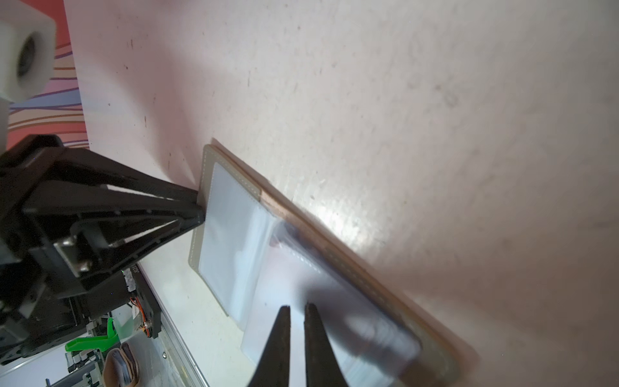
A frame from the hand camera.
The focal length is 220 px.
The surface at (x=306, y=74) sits 3.4 inches from the camera.
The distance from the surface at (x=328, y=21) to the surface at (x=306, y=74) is 0.7 inches.
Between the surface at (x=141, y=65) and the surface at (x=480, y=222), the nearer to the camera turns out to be the surface at (x=480, y=222).
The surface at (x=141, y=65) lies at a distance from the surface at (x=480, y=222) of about 10.1 inches.
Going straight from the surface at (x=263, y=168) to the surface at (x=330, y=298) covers 2.6 inches.
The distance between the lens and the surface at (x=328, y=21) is 3.0 inches.
